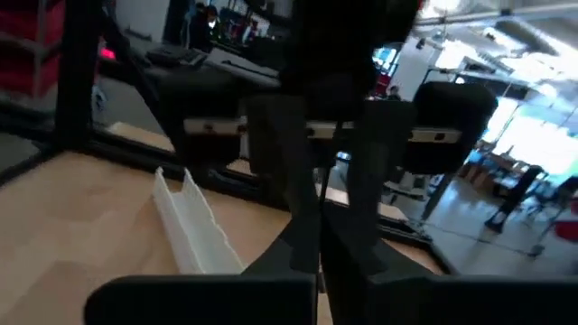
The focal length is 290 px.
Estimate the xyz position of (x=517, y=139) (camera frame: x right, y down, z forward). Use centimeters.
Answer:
(316.9, -33.6, 405.1)

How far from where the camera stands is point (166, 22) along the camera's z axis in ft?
12.335

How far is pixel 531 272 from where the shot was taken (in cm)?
285.8

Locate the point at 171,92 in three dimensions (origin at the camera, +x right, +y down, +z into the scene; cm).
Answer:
(-7.1, -4.2, 17.2)

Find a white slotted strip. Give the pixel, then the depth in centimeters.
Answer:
(195, 225), 42.9 centimeters

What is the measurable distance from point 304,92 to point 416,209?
2934 millimetres

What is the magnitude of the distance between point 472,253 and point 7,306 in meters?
3.257

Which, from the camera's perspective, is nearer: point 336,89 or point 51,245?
point 336,89

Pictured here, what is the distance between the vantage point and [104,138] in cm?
51.8

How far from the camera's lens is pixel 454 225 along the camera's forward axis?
10.793 ft

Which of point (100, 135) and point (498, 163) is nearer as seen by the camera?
point (100, 135)

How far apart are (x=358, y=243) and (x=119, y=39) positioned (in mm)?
492

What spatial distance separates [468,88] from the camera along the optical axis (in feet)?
0.592

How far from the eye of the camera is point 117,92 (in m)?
2.592

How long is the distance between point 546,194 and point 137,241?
4.568m

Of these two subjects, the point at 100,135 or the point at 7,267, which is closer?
the point at 7,267

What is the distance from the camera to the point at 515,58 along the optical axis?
4.063 m

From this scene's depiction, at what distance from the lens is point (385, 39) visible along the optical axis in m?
0.176
